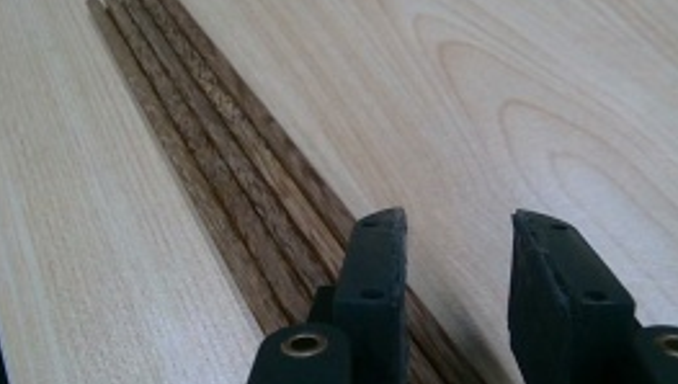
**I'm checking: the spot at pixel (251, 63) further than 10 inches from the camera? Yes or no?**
No.

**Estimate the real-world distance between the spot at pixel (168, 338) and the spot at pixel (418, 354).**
~2.3 inches.

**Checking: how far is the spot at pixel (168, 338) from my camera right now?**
~5.2 inches.

